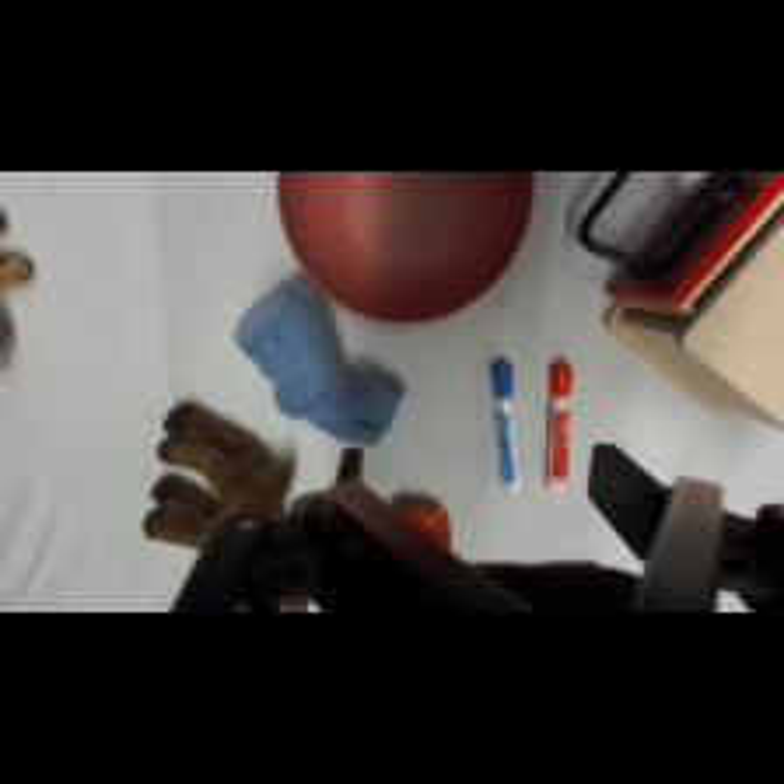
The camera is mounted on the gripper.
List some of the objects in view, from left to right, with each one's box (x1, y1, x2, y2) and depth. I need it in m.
1. brown stuffed toy: [144, 406, 290, 550], 0.360 m
2. blue cloth: [234, 276, 406, 448], 0.307 m
3. red bowl: [280, 172, 536, 322], 0.349 m
4. orange patterned object: [396, 500, 452, 550], 0.387 m
5. blue marker: [494, 360, 522, 494], 0.367 m
6. red marker: [546, 360, 574, 494], 0.374 m
7. black metal handle: [578, 172, 749, 280], 0.308 m

